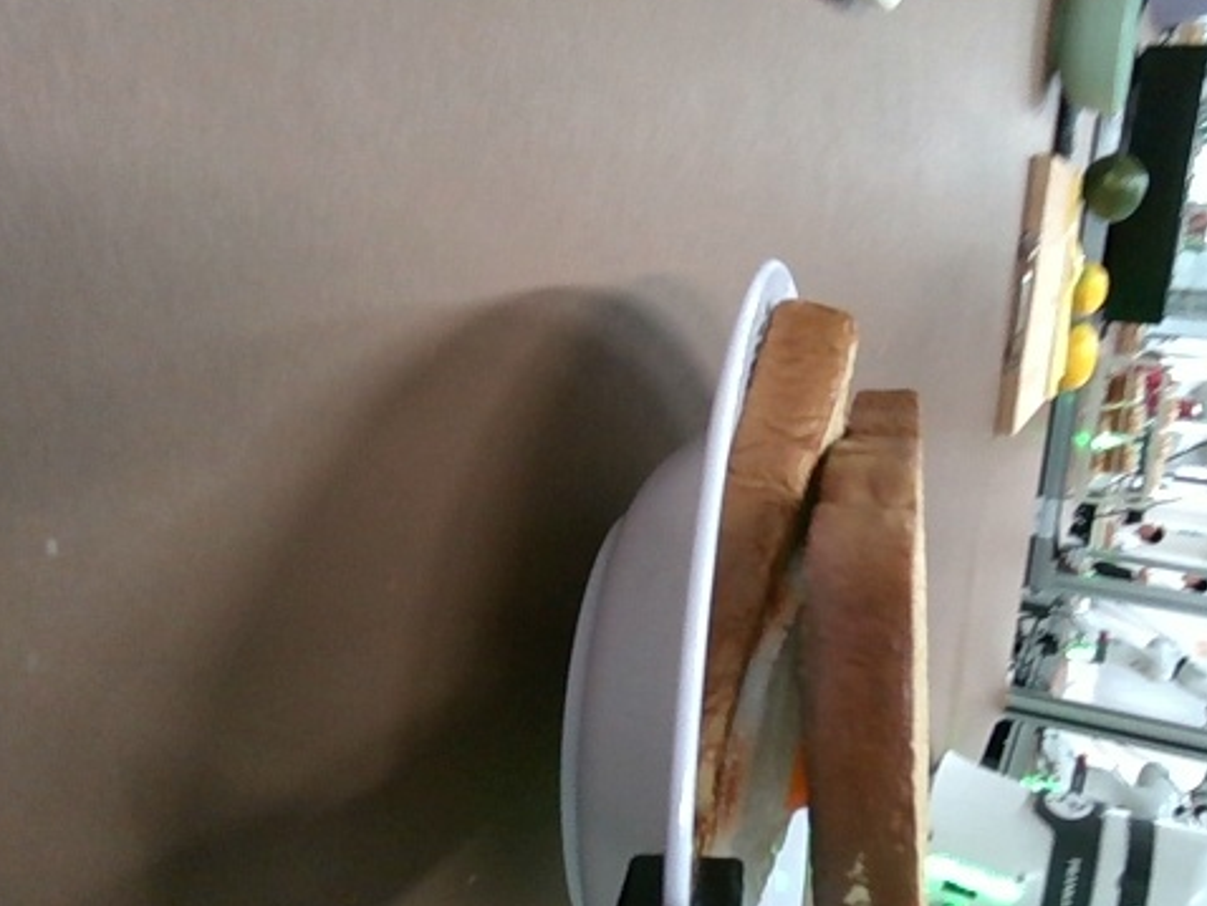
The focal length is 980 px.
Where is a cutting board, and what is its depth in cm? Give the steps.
Position in the image: (1049, 246)
Edges: (1024, 426), (1061, 158)
Size in the image = sqrt((1061 - 1024)^2 + (426 - 158)^2) = 271 px
Physical size: about 24.1 cm
Depth = focal length * physical size / size in the image = 980 * 24.1 / 271 = 87.2 cm
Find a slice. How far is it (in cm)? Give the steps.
Position in the image: (864, 553)
Edges: (806, 696), (924, 694)
Size in the image = sqrt((924 - 806)^2 + (696 - 694)^2) = 118 px
Physical size: about 1.8 cm
Depth = focal length * physical size / size in the image = 980 * 1.8 / 118 = 14.9 cm
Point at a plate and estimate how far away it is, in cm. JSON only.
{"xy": [632, 700], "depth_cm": 16.1}
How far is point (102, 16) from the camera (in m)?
0.110
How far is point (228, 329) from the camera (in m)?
0.132
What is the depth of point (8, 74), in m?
0.102
